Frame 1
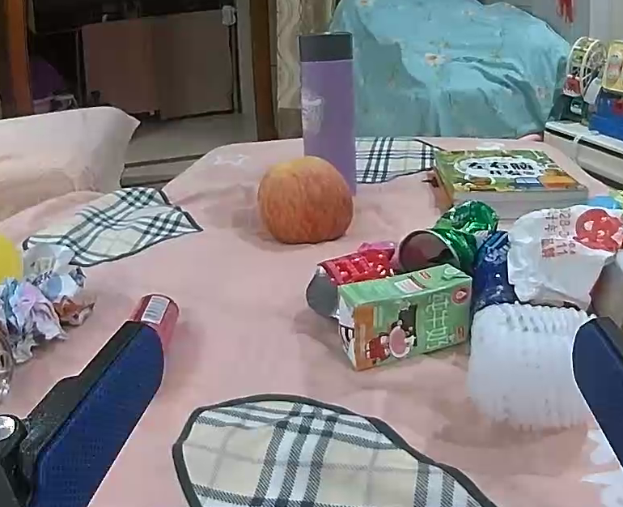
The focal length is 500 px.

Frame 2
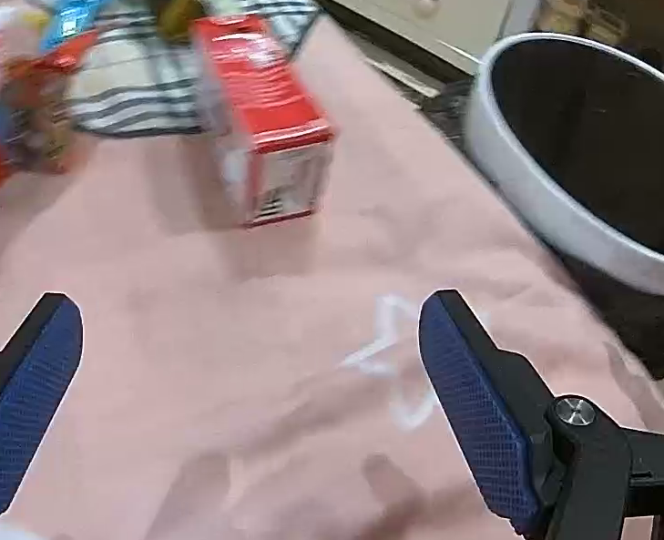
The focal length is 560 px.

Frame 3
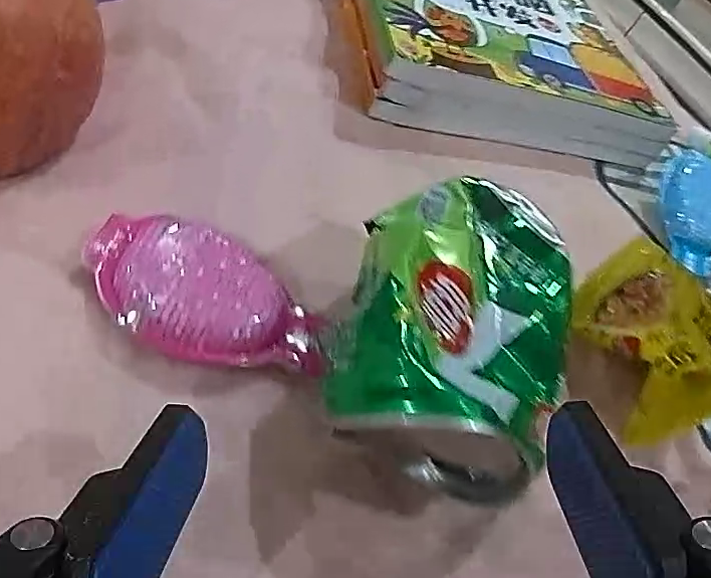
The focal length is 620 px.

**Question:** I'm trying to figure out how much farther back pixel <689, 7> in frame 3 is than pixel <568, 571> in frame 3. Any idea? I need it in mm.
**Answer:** Behind pixel <568, 571> in frame 3, at a greater camera distance, sits pixel <689, 7> in frame 3, by 858 millimeters.

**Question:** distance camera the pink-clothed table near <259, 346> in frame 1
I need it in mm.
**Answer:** The pink-clothed table near <259, 346> in frame 1 lies at roughly 345 millimeters from the camera.

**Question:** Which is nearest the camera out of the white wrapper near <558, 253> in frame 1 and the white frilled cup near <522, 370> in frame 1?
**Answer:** Comparing how far the white wrapper near <558, 253> in frame 1 and the white frilled cup near <522, 370> in frame 1 are from the camera, the nearer is the white frilled cup.

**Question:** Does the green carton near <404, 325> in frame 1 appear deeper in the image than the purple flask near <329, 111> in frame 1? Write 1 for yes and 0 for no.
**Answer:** 0

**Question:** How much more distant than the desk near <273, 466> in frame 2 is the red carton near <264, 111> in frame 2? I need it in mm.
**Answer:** The distance from the camera to the red carton near <264, 111> in frame 2 minus the distance to the desk near <273, 466> in frame 2 comes out to 31 millimeters.

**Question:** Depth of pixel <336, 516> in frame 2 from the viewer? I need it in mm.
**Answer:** From the lens, pixel <336, 516> in frame 2 is about 162 millimeters away.

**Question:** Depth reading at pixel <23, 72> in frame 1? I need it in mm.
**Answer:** The estimated depth of pixel <23, 72> in frame 1 from the camera is 2216 millimeters.

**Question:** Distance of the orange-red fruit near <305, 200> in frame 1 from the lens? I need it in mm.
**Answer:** The orange-red fruit near <305, 200> in frame 1 is at a depth of 472 millimeters.

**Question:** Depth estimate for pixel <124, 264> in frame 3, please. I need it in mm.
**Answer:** The camera is separated from pixel <124, 264> in frame 3 by 162 millimeters.

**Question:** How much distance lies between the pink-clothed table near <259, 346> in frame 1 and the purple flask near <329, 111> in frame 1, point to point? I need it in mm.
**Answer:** The distance of the pink-clothed table near <259, 346> in frame 1 from the purple flask near <329, 111> in frame 1 is about 311 millimeters.

